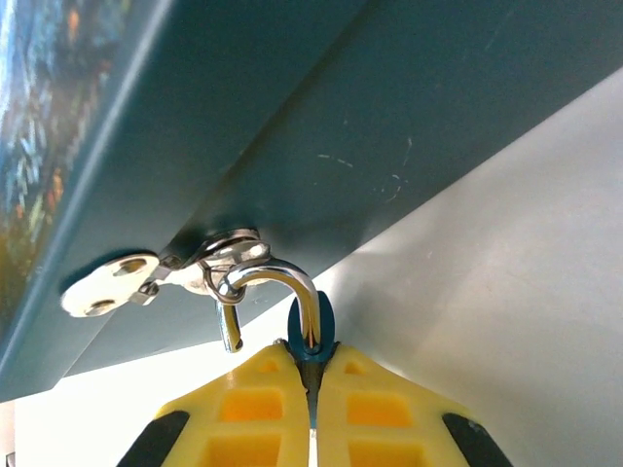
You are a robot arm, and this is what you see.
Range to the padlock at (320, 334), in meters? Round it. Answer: Approximately 0.09 m.
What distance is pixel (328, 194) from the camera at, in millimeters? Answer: I'd estimate 76 mm.
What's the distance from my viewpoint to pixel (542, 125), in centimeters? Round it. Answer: I'd estimate 8 cm.
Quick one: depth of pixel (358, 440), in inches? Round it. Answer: Looks like 2 in.
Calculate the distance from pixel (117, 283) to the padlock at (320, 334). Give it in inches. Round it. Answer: Somewhere around 2 in.
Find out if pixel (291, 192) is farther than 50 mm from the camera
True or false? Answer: true
